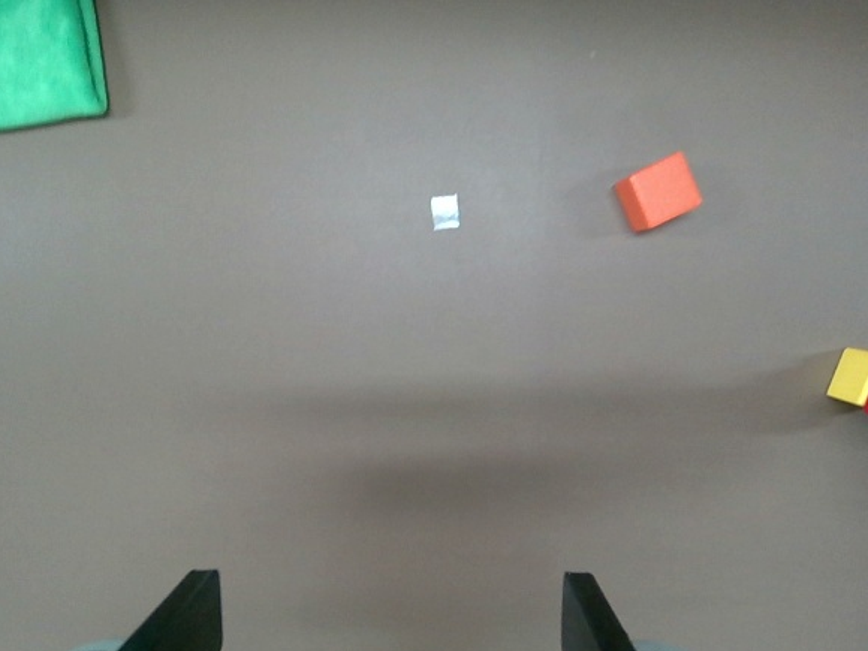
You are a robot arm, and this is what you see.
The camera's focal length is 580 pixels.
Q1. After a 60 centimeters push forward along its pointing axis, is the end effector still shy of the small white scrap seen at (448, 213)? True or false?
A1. False

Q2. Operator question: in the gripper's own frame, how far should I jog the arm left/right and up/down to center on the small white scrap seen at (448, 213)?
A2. Right: 2.7 centimeters, then up: 17.3 centimeters

